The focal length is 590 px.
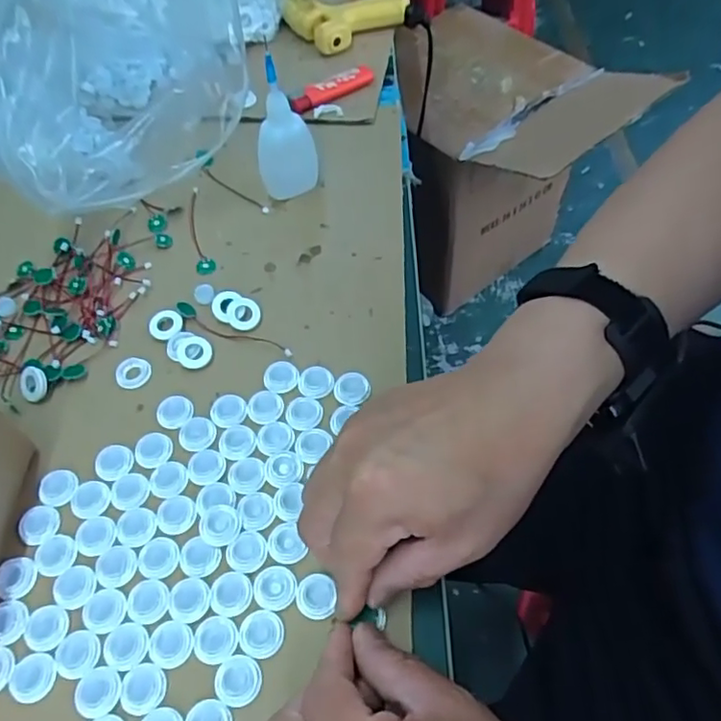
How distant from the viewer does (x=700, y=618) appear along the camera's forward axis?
14.18 inches

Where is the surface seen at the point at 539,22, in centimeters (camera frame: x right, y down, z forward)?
(56.8, -107.4, 195.3)

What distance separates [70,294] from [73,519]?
0.18 m

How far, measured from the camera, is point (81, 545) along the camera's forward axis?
1.080 ft

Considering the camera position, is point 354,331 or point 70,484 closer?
point 70,484

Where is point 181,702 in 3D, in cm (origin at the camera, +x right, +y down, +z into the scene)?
(-8.8, 16.8, 28.3)

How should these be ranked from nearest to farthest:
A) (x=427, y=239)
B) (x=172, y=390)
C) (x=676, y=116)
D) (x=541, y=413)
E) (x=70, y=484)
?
(x=541, y=413), (x=70, y=484), (x=172, y=390), (x=427, y=239), (x=676, y=116)

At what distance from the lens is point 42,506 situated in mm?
343

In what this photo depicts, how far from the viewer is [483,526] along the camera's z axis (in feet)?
0.84

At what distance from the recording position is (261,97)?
55.5 cm

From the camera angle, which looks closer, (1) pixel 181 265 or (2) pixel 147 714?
(2) pixel 147 714

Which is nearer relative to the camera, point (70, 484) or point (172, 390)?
point (70, 484)

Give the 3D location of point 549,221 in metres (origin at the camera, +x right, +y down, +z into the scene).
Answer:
(0.417, -0.306, 1.333)

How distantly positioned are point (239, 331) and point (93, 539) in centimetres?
15.9

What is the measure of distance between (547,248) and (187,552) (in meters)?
1.27

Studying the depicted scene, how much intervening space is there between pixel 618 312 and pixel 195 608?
0.860ft

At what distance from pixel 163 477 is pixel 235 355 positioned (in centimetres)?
9.5

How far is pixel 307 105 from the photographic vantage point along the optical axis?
527 mm

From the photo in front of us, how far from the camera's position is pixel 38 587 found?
31.8 centimetres

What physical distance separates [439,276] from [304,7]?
2.273 feet

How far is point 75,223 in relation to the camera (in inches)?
17.99

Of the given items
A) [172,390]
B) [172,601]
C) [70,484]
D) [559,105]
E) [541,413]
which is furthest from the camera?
[559,105]

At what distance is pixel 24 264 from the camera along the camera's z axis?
451mm
